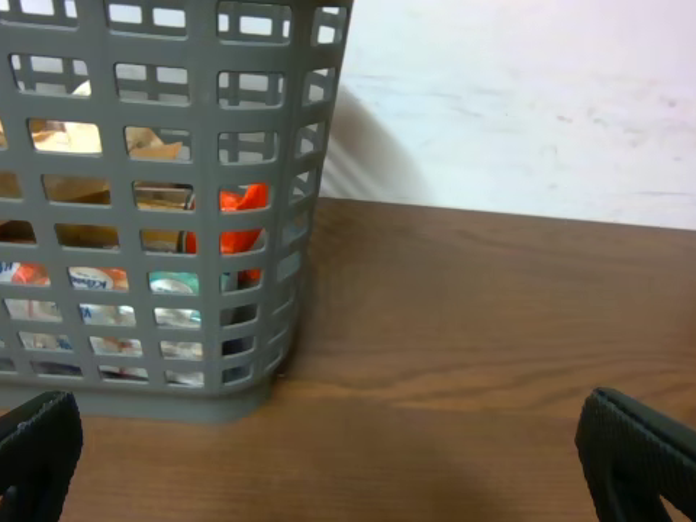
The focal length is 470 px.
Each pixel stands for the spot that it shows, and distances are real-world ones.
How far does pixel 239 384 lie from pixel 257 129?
15.5 cm

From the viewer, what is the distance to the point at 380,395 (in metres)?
0.333

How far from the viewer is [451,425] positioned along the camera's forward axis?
31.6cm

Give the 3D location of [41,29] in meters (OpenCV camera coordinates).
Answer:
(-0.101, -0.076, 0.150)

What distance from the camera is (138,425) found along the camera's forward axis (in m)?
0.287

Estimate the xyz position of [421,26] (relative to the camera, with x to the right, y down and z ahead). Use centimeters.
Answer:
(8.1, -25.9, 52.1)

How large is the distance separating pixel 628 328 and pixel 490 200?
24.9 centimetres

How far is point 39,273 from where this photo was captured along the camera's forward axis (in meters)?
0.215

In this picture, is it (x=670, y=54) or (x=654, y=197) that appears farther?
(x=654, y=197)

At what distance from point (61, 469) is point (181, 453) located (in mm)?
210

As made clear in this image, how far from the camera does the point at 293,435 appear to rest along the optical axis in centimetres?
29.4

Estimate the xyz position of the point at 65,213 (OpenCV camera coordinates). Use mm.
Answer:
(-117, -20, 190)

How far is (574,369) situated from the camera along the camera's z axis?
0.379 meters

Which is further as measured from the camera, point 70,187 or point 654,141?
point 654,141

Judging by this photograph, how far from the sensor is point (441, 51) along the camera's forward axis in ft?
1.752

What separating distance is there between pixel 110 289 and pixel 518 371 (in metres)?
0.296

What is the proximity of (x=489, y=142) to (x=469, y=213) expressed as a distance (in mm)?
93

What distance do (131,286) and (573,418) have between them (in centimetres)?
30.1

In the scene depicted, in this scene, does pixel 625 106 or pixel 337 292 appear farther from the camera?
pixel 625 106

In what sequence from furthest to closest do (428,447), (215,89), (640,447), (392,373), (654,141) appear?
1. (654,141)
2. (392,373)
3. (428,447)
4. (215,89)
5. (640,447)

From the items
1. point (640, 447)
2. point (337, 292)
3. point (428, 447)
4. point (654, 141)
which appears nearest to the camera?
point (640, 447)

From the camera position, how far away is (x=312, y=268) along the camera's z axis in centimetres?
47.0

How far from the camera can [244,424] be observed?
0.298 meters
